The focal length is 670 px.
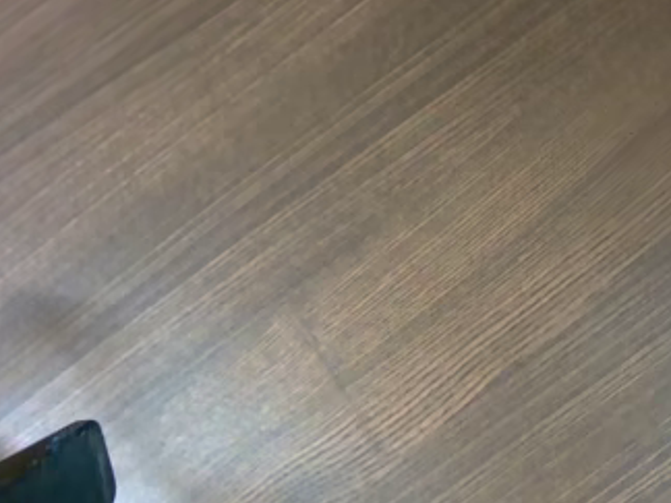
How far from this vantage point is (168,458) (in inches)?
15.08

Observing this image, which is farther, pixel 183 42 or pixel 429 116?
pixel 183 42

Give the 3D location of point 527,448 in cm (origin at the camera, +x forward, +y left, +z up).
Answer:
(33.6, -9.8, -10.0)

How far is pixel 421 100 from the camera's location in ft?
1.21

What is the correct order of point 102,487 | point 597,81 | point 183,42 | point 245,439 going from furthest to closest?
point 183,42
point 245,439
point 597,81
point 102,487

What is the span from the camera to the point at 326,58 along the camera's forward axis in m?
0.39

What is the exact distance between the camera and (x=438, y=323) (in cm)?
35.3

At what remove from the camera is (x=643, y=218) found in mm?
331

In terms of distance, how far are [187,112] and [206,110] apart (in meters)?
0.01

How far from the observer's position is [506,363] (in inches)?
13.48

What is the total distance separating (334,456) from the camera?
0.36 m

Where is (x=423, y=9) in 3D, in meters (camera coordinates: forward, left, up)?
(0.373, -0.050, 0.138)

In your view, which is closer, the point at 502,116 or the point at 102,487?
the point at 102,487

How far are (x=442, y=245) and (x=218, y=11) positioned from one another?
0.633 ft

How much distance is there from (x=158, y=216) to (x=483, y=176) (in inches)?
7.25

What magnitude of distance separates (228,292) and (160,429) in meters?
0.08

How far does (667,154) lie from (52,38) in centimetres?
36.6

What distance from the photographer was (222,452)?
0.38m

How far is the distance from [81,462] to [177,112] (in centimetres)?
33.2

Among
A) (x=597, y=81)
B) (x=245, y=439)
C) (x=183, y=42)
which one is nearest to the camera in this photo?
(x=597, y=81)

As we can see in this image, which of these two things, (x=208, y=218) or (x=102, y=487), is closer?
(x=102, y=487)

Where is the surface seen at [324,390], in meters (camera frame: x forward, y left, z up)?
(0.365, 0.004, -0.073)

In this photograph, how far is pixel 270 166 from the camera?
0.39 m
